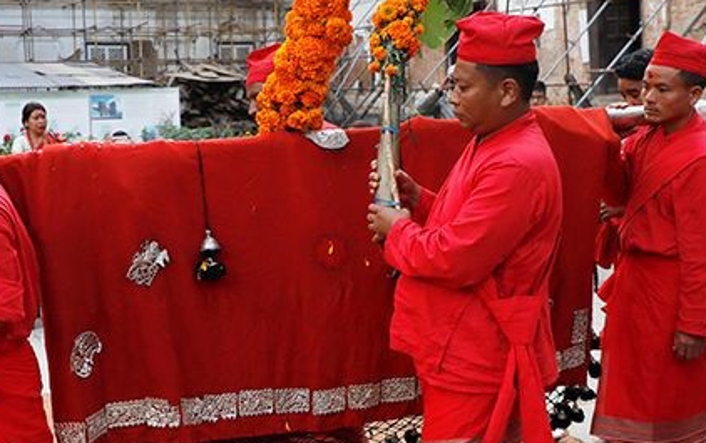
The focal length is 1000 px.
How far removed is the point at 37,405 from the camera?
2894mm

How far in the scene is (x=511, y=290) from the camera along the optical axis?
9.17ft

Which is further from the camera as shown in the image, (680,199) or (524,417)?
(680,199)

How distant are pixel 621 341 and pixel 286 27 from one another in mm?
1698

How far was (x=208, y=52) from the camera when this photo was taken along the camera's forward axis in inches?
1100

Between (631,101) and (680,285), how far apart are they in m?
0.85

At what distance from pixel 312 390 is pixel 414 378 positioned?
0.37 metres

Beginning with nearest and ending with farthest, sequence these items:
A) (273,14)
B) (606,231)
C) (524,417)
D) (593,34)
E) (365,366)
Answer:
(524,417) → (365,366) → (606,231) → (593,34) → (273,14)

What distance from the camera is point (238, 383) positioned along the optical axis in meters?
3.14

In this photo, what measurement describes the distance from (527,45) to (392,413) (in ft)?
4.24

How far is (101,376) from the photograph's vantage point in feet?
9.77

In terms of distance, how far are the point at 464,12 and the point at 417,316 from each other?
1048 mm

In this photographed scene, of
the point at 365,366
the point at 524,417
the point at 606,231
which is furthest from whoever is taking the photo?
the point at 606,231

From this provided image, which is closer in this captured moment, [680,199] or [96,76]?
[680,199]

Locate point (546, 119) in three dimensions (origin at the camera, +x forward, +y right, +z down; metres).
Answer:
(3.60, 0.66, -0.36)

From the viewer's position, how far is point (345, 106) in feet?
74.9

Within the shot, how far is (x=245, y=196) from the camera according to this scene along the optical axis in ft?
10.1

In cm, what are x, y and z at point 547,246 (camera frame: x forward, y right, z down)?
(283, 52, 7)

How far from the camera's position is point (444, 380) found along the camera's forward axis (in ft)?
9.19

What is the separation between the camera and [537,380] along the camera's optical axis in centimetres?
279

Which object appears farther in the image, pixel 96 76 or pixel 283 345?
pixel 96 76

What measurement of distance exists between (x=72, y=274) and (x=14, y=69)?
1892 centimetres

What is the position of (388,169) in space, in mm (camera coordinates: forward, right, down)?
(2950, 98, -152)
